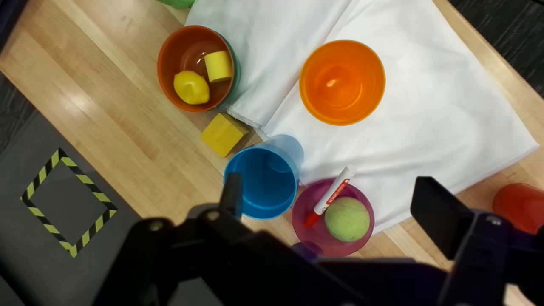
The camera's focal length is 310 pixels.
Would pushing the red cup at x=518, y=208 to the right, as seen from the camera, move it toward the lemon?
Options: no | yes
no
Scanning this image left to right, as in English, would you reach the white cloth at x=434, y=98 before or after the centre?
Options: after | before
after
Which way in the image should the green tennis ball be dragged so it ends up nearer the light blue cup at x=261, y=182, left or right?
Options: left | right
left
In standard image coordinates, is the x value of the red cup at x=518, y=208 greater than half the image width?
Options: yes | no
yes
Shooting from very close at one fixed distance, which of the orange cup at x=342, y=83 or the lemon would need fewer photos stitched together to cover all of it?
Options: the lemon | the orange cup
the lemon
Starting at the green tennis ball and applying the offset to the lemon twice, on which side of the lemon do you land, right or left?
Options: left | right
left
